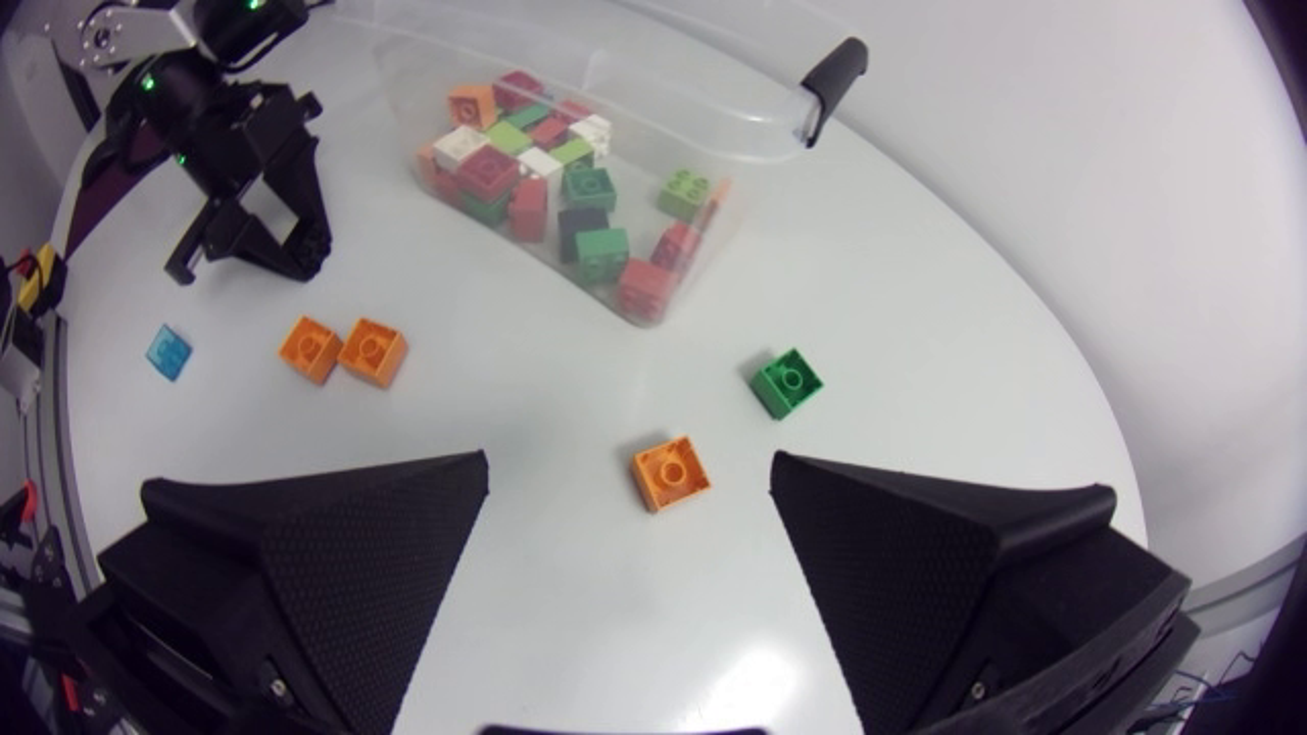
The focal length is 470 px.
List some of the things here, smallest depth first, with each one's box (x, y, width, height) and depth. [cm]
1. clear plastic container: [349, 0, 517, 327]; 17.6 cm
2. lime green toy brick: [658, 169, 51, 54]; 17.8 cm
3. red toy brick: [494, 71, 49, 41]; 18.5 cm
4. green toy brick: [502, 104, 47, 29]; 19.5 cm
5. green toy brick: [549, 137, 45, 35]; 19.6 cm
6. orange toy brick: [447, 86, 49, 45]; 20.7 cm
7. red toy brick: [651, 220, 49, 54]; 20.9 cm
8. lime green toy brick: [484, 120, 49, 35]; 21.6 cm
9. green toy brick: [562, 167, 55, 45]; 21.7 cm
10. orange toy brick: [280, 316, 63, 70]; 23.7 cm
11. orange toy brick: [633, 437, 78, 75]; 24.1 cm
12. orange toy brick: [337, 318, 69, 70]; 25.0 cm
13. white toy brick: [433, 127, 55, 45]; 25.0 cm
14. red toy brick: [455, 145, 64, 57]; 25.4 cm
15. green toy brick: [576, 229, 53, 55]; 25.6 cm
16. red toy brick: [619, 259, 59, 62]; 25.8 cm
17. red toy brick: [509, 178, 38, 65]; 25.9 cm
18. green toy brick: [749, 349, 74, 72]; 26.8 cm
19. green toy brick: [462, 190, 51, 37]; 29.8 cm

